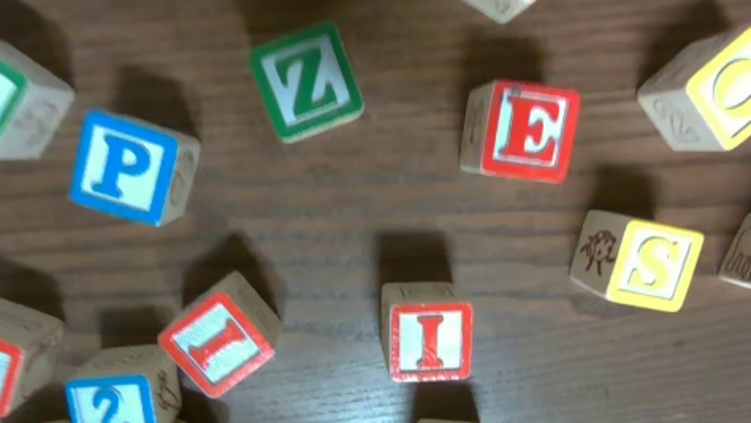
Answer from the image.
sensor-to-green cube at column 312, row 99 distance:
0.16 m.
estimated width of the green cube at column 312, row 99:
0.03 m.
